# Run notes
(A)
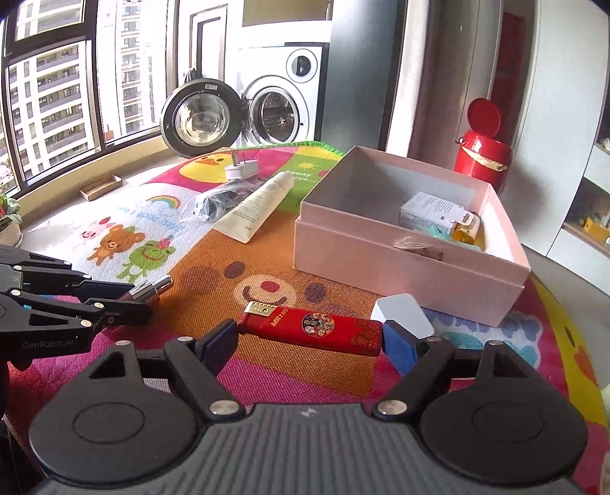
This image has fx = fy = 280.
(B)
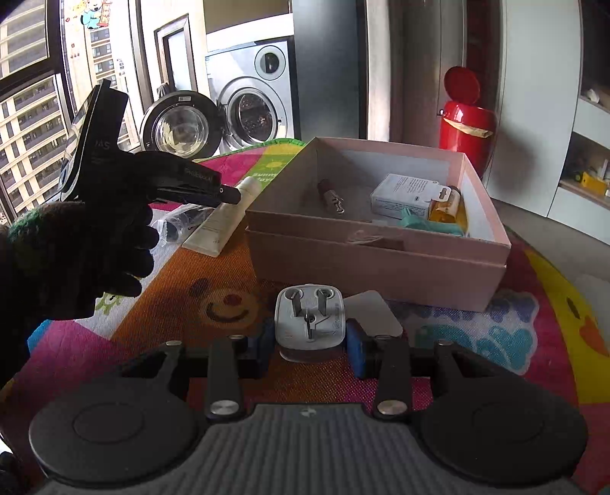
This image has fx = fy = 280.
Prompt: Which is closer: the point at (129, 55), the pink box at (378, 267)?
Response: the pink box at (378, 267)

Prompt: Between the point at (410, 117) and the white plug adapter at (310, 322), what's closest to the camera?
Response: the white plug adapter at (310, 322)

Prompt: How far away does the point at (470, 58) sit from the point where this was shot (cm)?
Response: 103.1 centimeters

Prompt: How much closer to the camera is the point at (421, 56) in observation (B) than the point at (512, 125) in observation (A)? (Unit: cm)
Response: 18.2 centimeters

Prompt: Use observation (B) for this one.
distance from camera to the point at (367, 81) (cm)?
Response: 101.8 centimeters

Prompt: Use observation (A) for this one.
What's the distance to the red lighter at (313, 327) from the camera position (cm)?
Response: 12.8 centimeters

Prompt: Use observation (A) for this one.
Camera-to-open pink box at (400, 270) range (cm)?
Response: 21.8 centimeters

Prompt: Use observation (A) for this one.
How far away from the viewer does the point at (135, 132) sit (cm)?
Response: 179.0 centimeters

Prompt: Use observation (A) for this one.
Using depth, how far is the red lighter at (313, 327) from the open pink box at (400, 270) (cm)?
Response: 11.7 centimeters

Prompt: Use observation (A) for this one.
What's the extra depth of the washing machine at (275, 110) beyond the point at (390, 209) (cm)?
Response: 115.2 centimeters

